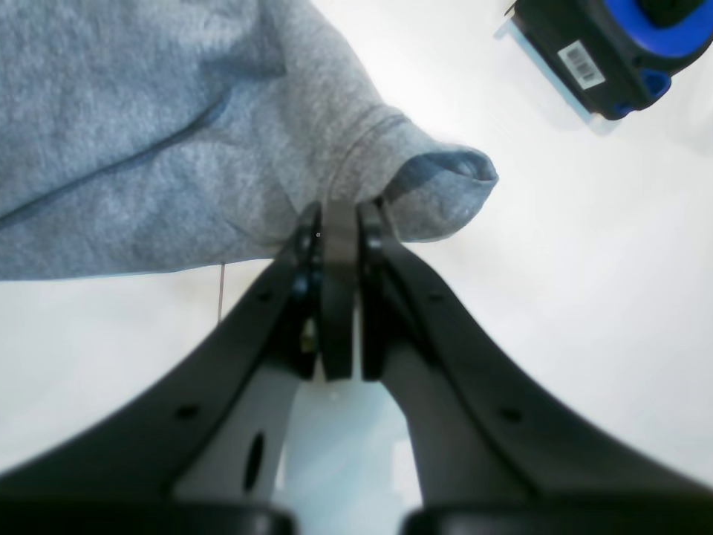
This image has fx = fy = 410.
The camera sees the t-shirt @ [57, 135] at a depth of 18.2 cm.
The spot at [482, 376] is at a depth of 6.5 cm.
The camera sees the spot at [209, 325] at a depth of 23.2 cm.
